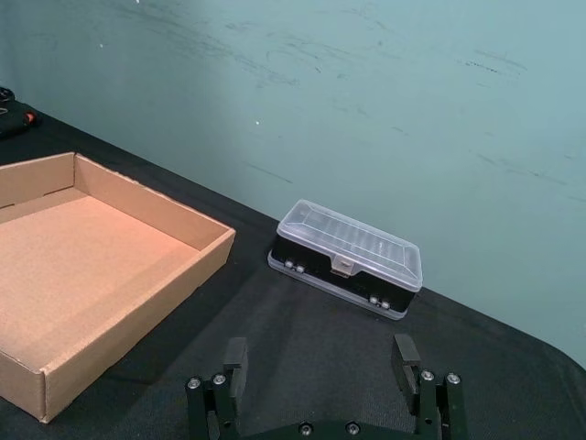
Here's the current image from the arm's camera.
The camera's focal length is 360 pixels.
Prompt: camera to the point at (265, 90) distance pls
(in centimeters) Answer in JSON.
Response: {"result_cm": 70.1}

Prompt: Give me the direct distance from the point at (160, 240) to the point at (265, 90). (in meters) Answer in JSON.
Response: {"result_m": 0.444}

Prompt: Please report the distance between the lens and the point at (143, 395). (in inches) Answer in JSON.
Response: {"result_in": 8.7}

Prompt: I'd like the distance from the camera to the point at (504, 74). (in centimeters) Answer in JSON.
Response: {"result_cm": 55.8}

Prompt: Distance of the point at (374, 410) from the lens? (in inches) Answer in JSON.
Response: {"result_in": 10.5}

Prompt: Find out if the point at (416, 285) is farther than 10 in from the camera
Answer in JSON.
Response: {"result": true}

